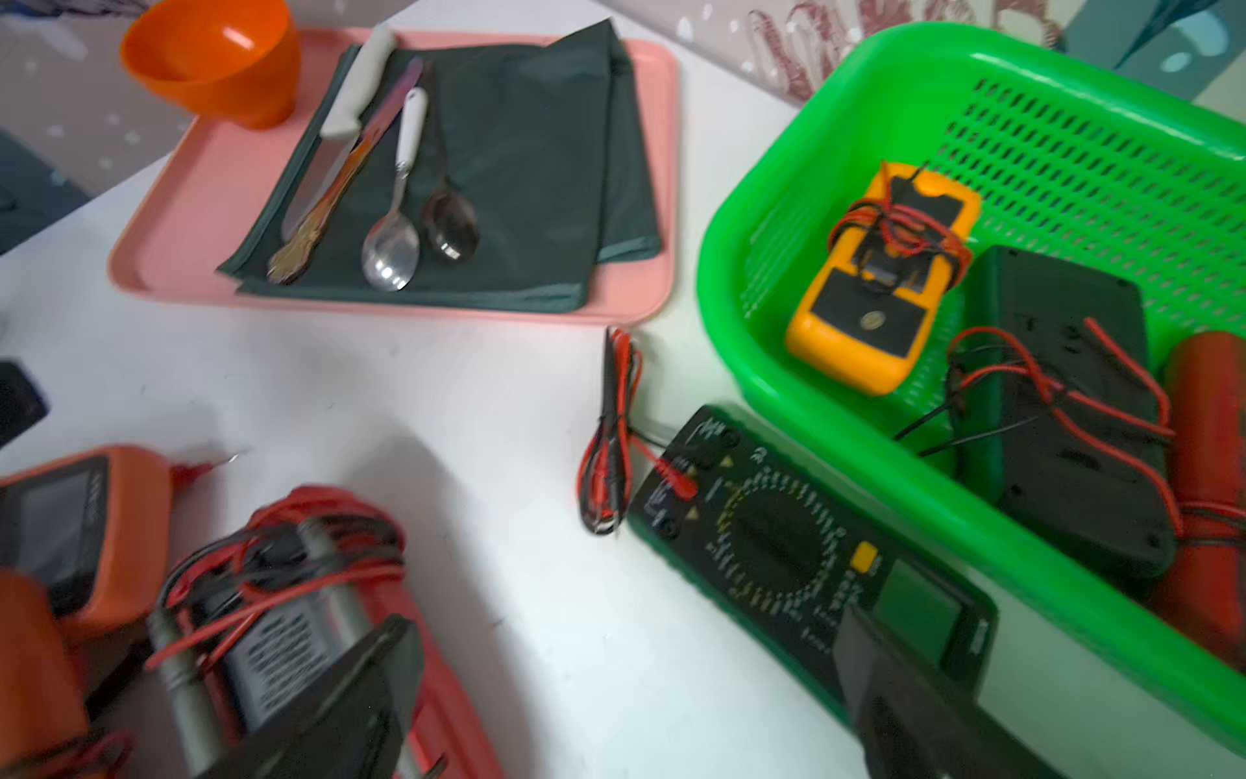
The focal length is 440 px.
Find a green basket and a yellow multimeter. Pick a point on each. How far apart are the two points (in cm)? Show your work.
Green basket: at (1105, 171), depth ≈ 25.4 cm
Yellow multimeter: at (858, 331), depth ≈ 24.1 cm
Offset in the image plane ≈ 17.6 cm
Depth offset = 25.4 - 24.1 = 1.3 cm
Straight-line distance = √(offset in the image plane² + depth offset²) = √(17.6² + 1.3²) = 17.6 cm
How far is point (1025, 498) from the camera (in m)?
0.203
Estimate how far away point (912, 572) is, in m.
0.207
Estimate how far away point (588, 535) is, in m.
0.239
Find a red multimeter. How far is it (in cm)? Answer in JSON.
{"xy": [110, 574], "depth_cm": 19.0}
